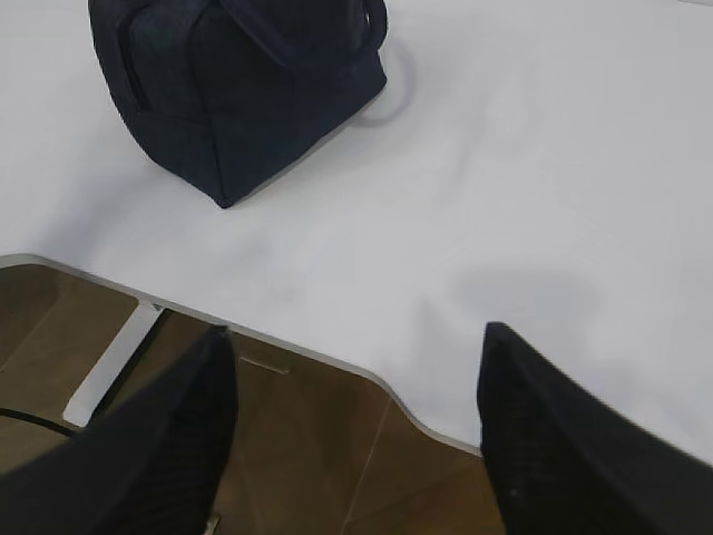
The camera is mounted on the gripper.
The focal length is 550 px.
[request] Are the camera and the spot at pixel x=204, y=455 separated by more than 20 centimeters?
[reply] no
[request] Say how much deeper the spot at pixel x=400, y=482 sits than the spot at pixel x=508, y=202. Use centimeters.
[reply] about 59.9 centimeters
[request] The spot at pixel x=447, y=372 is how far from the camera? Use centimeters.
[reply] about 38.5 centimeters
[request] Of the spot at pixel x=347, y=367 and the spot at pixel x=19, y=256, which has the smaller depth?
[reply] the spot at pixel x=347, y=367
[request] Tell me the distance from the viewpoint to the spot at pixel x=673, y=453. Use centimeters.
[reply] about 7.3 centimeters
